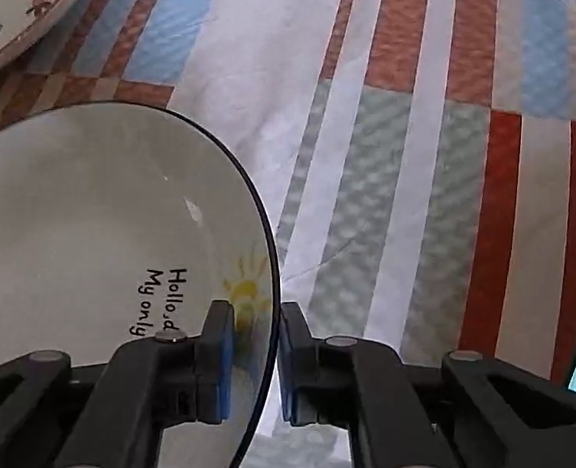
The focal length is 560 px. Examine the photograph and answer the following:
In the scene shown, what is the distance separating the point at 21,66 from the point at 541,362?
11.30 inches

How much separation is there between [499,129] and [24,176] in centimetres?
18.7

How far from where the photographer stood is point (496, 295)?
189mm

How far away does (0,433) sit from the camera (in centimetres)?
6.3

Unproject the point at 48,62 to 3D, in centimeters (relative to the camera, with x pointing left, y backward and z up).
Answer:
(12.7, -27.5, 9.1)

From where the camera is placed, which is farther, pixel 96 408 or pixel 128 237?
pixel 128 237

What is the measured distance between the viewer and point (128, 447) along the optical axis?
0.213 ft

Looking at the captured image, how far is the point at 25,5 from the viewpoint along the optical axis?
0.291 meters

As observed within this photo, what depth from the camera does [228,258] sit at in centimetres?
16.8

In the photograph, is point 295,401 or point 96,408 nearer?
point 96,408

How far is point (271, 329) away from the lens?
0.133m

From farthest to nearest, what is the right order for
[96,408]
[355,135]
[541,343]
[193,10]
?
1. [193,10]
2. [355,135]
3. [541,343]
4. [96,408]

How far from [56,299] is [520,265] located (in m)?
0.166

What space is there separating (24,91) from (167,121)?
139 mm

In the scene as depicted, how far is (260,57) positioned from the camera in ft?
0.809

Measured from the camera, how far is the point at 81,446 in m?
0.064

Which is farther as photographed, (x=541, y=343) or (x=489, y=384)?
(x=541, y=343)

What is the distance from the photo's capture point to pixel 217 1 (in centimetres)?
26.6

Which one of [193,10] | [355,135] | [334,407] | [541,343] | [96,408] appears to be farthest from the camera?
[193,10]

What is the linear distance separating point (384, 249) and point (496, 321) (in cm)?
4.8

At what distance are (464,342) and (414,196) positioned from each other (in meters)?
0.057

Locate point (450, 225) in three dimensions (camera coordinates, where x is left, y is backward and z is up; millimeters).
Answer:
(-59, -202, 3)

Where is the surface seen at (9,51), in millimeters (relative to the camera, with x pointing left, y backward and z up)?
(137, -247, 89)
